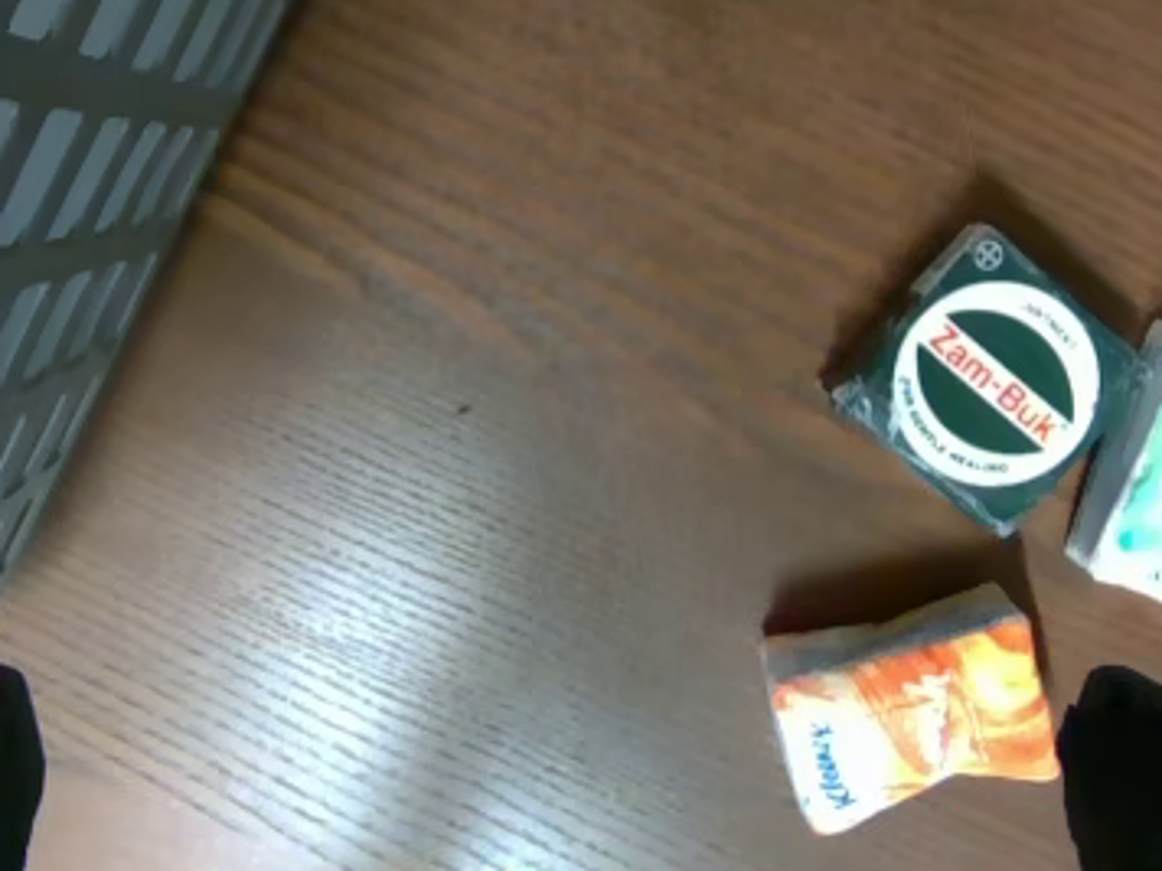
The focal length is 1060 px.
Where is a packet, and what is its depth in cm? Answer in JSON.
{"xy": [905, 696], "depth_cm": 28.9}
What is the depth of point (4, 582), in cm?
31.4
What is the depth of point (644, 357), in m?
0.32
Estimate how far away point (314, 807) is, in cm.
34.2
